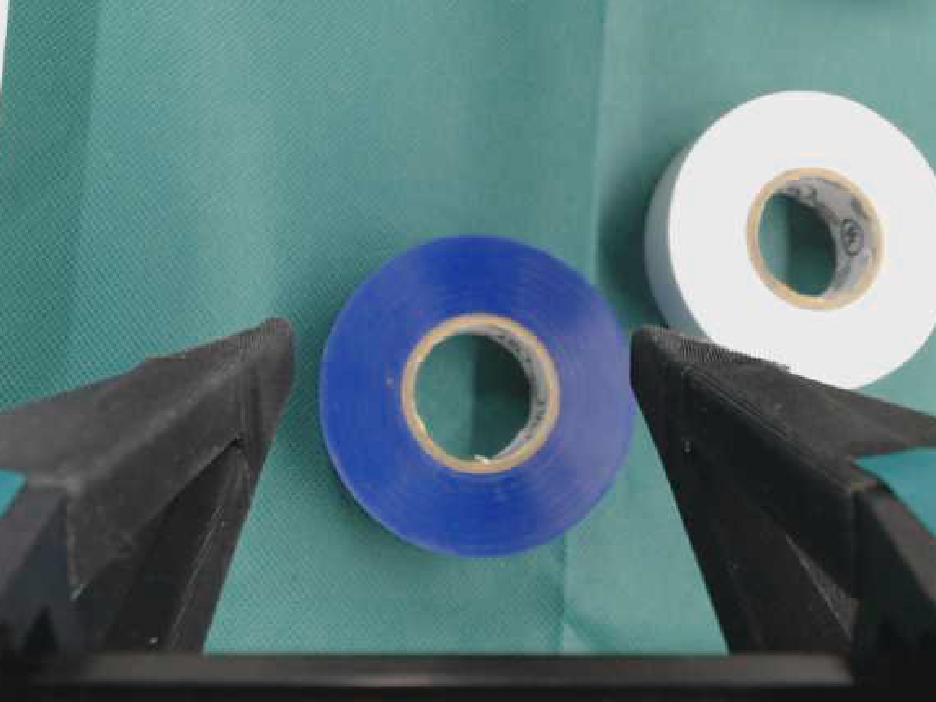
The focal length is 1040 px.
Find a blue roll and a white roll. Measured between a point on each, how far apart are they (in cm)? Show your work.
Blue roll: at (489, 286), depth ≈ 23.4 cm
White roll: at (815, 147), depth ≈ 25.4 cm
Difference across the image ≈ 8.8 cm
Depth difference = 25.4 - 23.4 = 2.0 cm
Distance = √(difference across the image² + depth difference²) = √(8.8² + 2.0²) = 9.0 cm
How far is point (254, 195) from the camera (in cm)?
24.8
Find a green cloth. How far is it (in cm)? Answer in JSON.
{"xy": [254, 106], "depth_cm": 25.1}
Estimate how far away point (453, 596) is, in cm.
24.0
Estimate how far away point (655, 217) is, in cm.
25.5
